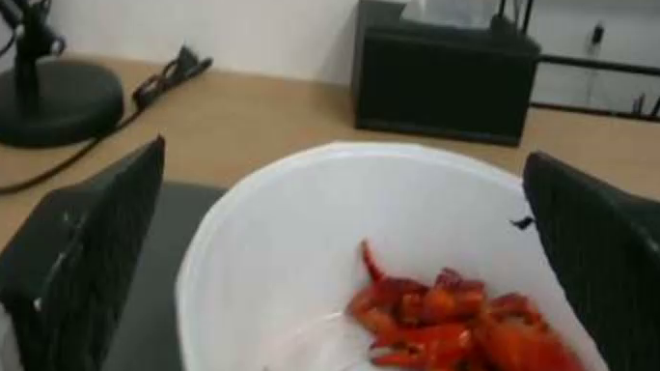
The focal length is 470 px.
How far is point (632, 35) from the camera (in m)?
2.733
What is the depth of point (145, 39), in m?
0.662
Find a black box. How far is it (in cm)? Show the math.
Pixel: (424, 80)
Edges: (353, 61), (532, 87)
Span in pixels = sqrt((532 - 353)^2 + (87 - 61)^2) = 181 px
True span ≈ 20.6 cm
Distance = focal length * true span / span in pixels = 470 * 20.6 / 181 = 53.5 cm
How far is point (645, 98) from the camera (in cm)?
283.6
